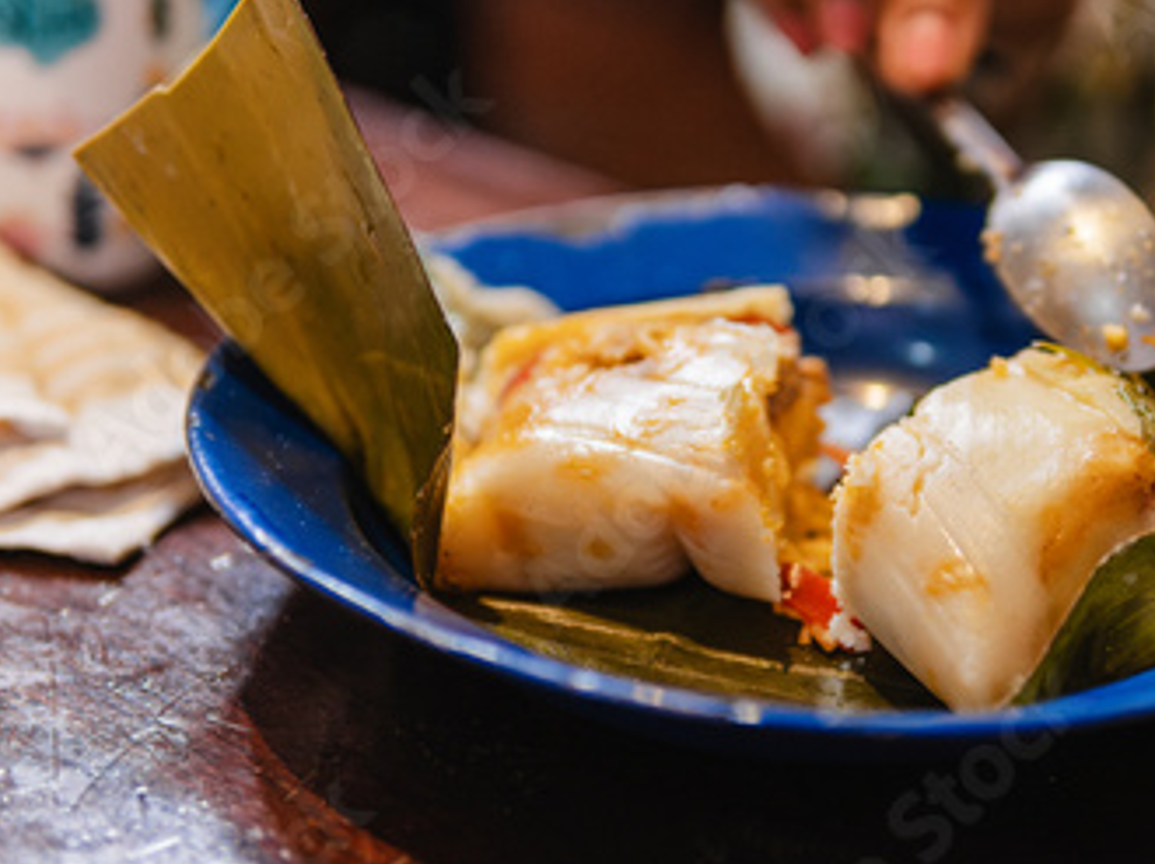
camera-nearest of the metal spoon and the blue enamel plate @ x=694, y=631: The blue enamel plate
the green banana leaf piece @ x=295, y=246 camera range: 37 cm
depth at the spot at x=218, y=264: 38 cm
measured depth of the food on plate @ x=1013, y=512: 34 cm
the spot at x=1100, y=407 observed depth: 36 cm
